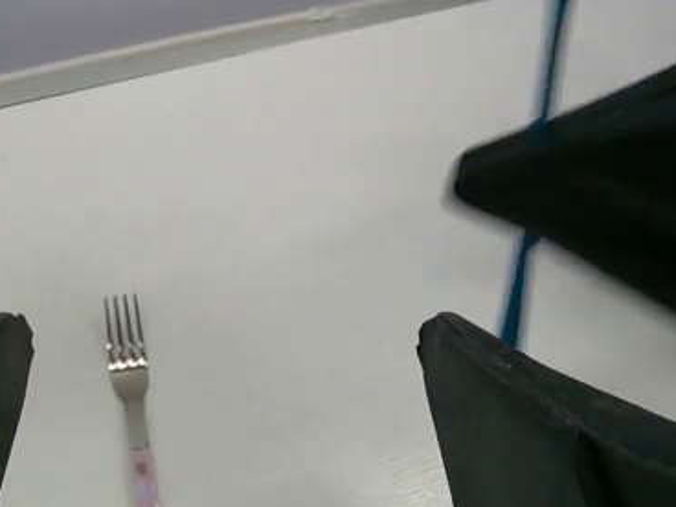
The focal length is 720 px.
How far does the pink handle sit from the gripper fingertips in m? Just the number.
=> 0.313
